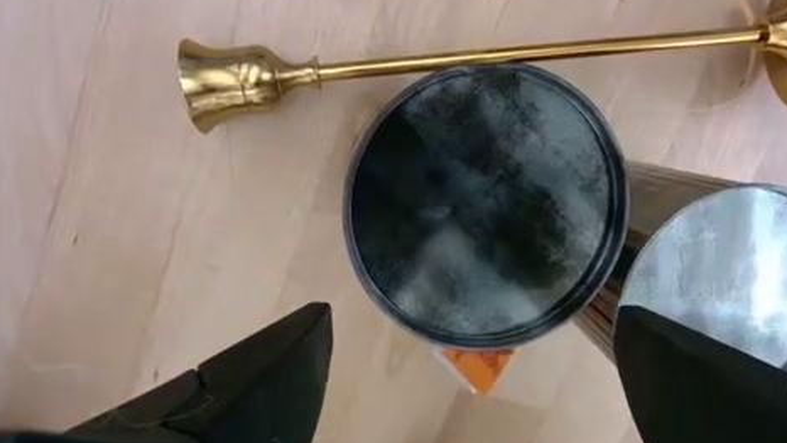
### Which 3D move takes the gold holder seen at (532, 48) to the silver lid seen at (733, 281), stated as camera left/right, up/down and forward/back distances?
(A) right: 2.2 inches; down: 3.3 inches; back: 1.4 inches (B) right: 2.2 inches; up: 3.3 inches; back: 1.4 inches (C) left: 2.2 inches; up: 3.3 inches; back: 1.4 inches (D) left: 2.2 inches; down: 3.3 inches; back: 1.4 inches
(A)

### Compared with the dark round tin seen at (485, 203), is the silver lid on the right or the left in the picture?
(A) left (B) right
(B)

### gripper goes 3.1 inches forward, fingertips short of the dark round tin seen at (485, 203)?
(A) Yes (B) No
(B)

